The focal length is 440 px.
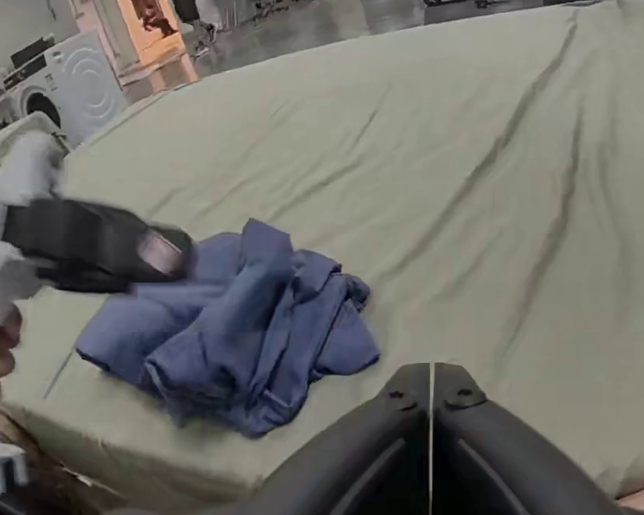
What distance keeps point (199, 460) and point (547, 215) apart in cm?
34.3

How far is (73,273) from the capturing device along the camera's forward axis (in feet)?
0.81

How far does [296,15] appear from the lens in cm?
536.2

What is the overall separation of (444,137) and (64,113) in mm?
2854

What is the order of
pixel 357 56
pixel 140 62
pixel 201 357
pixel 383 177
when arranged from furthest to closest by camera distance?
1. pixel 140 62
2. pixel 357 56
3. pixel 383 177
4. pixel 201 357

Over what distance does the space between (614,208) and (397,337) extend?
22.1 centimetres

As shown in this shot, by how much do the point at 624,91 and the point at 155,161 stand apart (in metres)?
0.82

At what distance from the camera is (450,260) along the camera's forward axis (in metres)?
0.35

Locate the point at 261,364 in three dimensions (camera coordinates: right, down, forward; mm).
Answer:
(-44, 74, 305)

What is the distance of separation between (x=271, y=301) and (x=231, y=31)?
709.2 centimetres

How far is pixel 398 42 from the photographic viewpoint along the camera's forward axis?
0.96 metres

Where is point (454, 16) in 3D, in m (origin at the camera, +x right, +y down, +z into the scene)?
(0.958, -1.849, 2.898)

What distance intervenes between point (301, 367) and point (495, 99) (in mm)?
466

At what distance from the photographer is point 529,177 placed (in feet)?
1.31

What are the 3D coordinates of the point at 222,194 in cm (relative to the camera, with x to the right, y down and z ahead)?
(-13.9, -8.3, 60.0)

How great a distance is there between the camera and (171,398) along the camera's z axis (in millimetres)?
310

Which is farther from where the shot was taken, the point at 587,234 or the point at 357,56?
the point at 357,56

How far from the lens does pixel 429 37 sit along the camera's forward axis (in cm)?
92.4

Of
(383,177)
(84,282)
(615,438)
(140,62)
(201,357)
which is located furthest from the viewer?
(140,62)

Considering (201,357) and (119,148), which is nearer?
(201,357)

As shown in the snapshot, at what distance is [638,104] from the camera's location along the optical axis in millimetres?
420

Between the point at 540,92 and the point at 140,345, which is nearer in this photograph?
the point at 140,345

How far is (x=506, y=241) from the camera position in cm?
34.6
